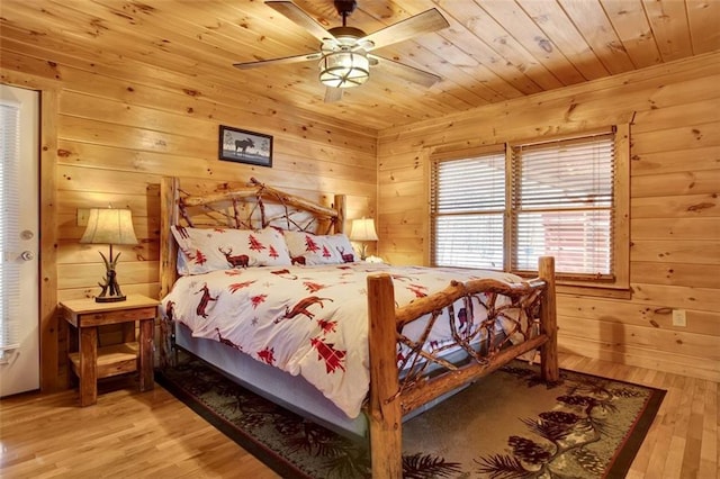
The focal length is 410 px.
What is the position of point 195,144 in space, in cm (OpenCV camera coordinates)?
(-141, -81, 352)

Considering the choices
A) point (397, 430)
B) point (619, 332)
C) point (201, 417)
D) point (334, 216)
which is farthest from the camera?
point (334, 216)

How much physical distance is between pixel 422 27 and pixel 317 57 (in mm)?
689

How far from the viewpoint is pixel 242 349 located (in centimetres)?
222

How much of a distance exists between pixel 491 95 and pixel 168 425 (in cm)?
368

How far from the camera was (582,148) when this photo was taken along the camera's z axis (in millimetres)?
3590

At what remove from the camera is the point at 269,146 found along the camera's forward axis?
4.05 metres

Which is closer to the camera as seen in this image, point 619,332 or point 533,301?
point 533,301

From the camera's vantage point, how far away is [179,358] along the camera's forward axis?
3389 millimetres

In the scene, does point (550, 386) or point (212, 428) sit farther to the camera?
point (550, 386)

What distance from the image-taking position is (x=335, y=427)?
1.90 meters

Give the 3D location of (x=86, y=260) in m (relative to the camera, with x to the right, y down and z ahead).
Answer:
(-1.96, 0.15, 2.94)

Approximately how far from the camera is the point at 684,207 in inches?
121

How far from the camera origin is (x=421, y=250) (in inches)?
186

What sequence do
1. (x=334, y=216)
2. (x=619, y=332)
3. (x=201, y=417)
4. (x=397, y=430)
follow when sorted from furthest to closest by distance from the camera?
(x=334, y=216)
(x=619, y=332)
(x=201, y=417)
(x=397, y=430)

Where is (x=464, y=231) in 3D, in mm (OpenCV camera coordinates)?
(1120, -91, 4422)

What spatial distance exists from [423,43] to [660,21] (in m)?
1.45

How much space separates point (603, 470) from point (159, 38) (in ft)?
11.7

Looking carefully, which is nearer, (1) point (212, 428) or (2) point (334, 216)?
(1) point (212, 428)

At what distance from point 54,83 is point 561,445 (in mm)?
3800

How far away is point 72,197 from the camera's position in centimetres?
287

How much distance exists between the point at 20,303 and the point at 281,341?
1.97m

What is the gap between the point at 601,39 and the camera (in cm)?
278
